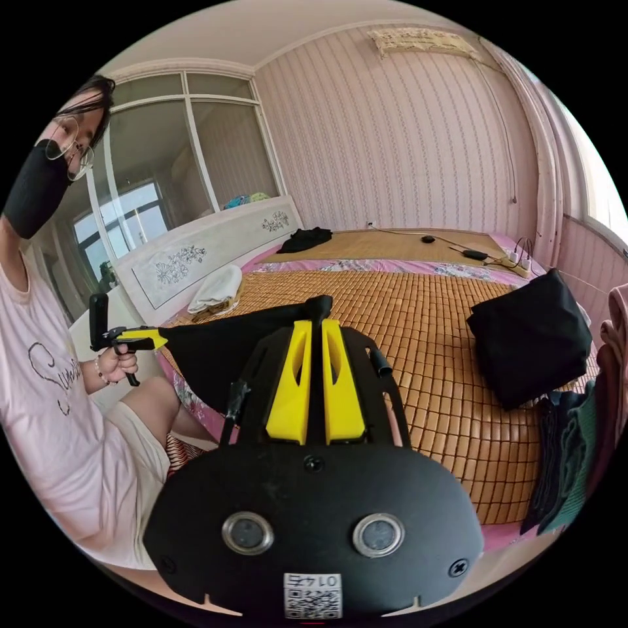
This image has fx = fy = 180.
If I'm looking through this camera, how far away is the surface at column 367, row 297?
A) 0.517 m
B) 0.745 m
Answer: B
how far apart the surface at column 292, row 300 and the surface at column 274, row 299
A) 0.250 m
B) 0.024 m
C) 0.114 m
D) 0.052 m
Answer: C
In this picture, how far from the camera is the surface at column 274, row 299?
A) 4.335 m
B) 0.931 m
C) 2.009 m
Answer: B
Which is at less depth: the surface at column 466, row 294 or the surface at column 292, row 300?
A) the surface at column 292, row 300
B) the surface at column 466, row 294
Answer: B
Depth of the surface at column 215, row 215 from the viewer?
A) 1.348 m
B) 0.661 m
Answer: A
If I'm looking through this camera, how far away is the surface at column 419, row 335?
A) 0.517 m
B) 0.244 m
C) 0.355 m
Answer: A
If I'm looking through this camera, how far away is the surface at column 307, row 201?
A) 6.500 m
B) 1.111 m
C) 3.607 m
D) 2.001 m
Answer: D
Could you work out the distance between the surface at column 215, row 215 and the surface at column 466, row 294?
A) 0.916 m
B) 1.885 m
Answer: B
